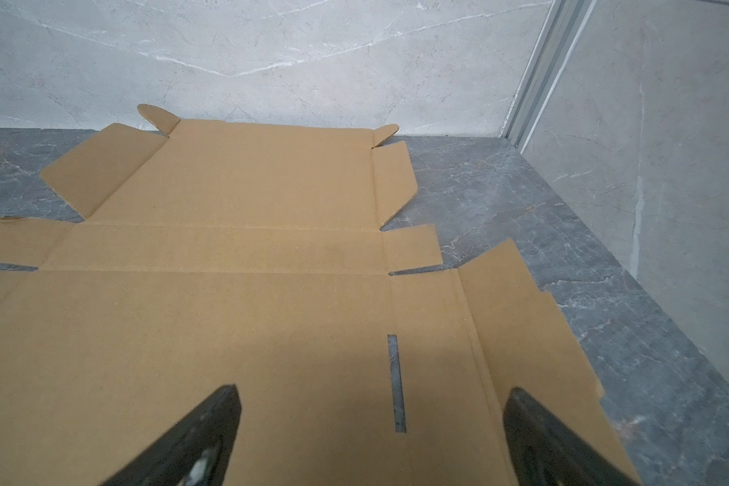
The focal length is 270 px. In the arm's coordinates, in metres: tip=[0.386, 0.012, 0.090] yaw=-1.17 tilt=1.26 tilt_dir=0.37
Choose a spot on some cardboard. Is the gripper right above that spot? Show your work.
Cardboard: at (220, 277)
Where the gripper would land: (357, 453)
Error right in the image ≈ -0.115 m
Error up in the image ≈ 0.111 m
Image right, in the arm's axes = (cos(yaw), sin(yaw)) = (cos(-1.17), sin(-1.17)) = (0.390, -0.921)
Image up, in the arm's axes = (-sin(yaw), cos(yaw)) = (0.921, 0.390)
Move = error right * image right + error up * image up = -0.115 * (0.390, -0.921) + 0.111 * (0.921, 0.390) = (0.057, 0.149) m
New position = tip + move = (0.386, 0.012) + (0.057, 0.149) = (0.443, 0.161) m
Length of the move = sqrt(0.057^2 + 0.149^2) = 0.160 m
Lined up (within 0.02 m)? 0.160 >= 0.02, so no
